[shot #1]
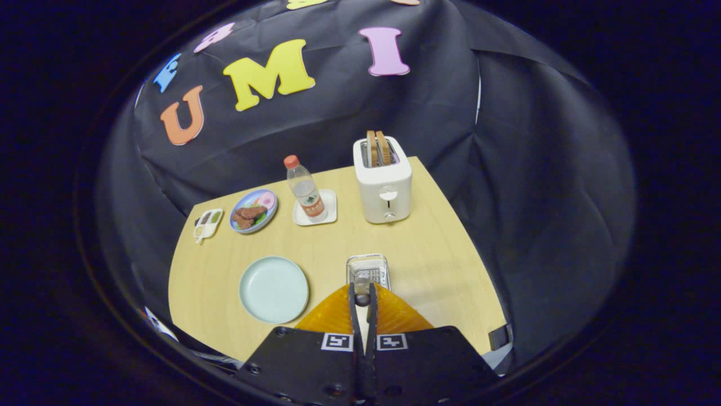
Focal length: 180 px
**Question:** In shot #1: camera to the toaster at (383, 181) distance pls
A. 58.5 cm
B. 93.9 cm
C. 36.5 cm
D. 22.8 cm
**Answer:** C. 36.5 cm

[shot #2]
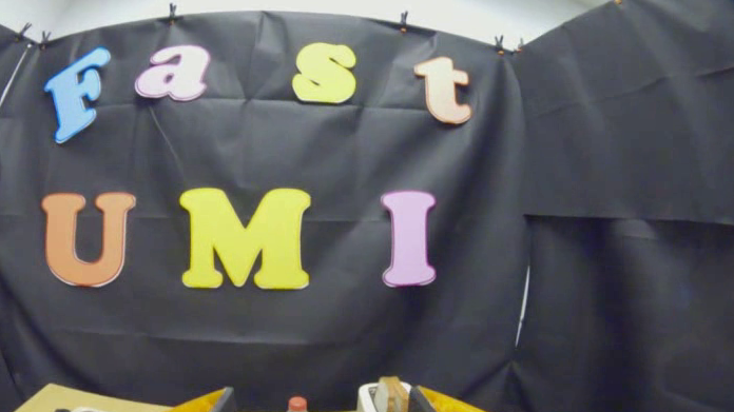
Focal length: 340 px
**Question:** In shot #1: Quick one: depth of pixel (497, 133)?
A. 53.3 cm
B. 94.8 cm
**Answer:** A. 53.3 cm

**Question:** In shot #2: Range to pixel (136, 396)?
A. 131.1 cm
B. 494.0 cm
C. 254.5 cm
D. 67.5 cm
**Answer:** D. 67.5 cm

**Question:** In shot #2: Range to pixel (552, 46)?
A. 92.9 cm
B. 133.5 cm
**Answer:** A. 92.9 cm

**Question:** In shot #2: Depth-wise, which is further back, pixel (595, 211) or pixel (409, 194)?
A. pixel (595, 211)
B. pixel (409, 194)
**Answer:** B. pixel (409, 194)

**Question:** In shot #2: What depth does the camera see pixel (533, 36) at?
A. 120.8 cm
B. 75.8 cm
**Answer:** A. 120.8 cm

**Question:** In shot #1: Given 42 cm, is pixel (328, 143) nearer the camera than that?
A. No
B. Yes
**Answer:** A. No

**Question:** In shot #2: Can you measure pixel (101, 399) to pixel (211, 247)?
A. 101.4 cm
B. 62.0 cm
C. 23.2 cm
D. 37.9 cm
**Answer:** B. 62.0 cm

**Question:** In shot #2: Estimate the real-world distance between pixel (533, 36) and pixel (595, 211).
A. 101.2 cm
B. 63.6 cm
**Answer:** A. 101.2 cm

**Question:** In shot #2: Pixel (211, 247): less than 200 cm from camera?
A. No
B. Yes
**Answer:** B. Yes

